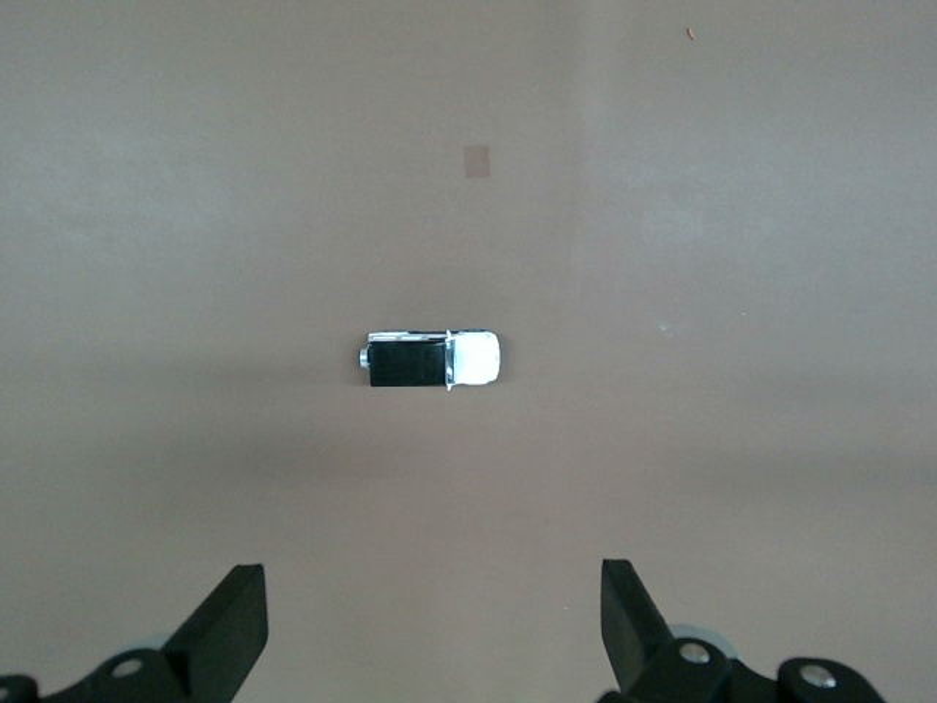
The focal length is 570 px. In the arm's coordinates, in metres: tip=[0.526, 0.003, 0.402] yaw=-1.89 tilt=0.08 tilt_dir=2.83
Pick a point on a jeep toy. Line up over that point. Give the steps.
Jeep toy: pixel (432, 361)
Going straight down, the gripper lands at: (462, 358)
Gap right in the picture ≈ -0.027 m
Gap up in the picture ≈ 0.001 m
Picture right, in the arm's axes = (cos(yaw), sin(yaw)) = (cos(-1.89), sin(-1.89)) = (-0.314, -0.949)
Picture up, in the arm's axes = (-sin(yaw), cos(yaw)) = (0.949, -0.314)
Move = gap right × picture right + gap up × picture up = -0.027 × (-0.314, -0.949) + 0.001 × (0.949, -0.314) = (0.009, 0.025) m
Goal = tip + move = (0.526, 0.003) + (0.009, 0.025) = (0.535, 0.028) m
Length of the move = √(0.009² + 0.025²) = 0.027 m
Lined up already (within 0.02 m)? 0.027 ≥ 0.02, so no
